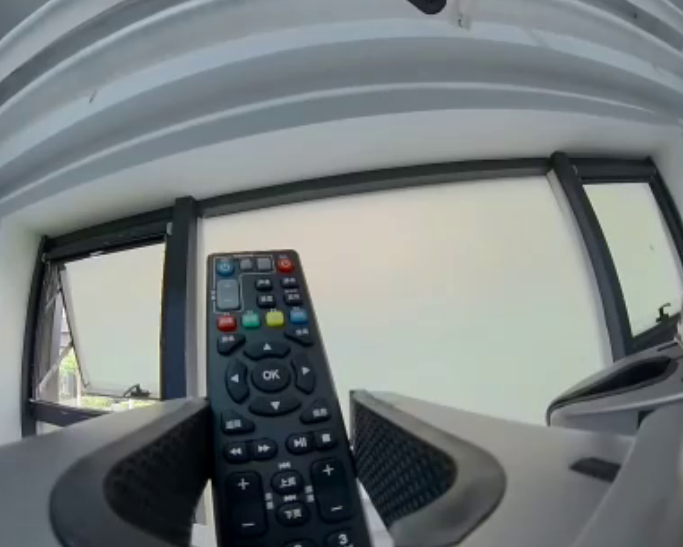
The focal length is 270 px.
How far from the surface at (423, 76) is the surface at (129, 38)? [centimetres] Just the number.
94.9
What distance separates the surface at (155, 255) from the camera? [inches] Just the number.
39.4
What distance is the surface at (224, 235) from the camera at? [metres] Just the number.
1.012
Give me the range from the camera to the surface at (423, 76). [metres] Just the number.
0.839
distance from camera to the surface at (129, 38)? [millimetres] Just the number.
461
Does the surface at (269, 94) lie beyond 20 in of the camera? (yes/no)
yes
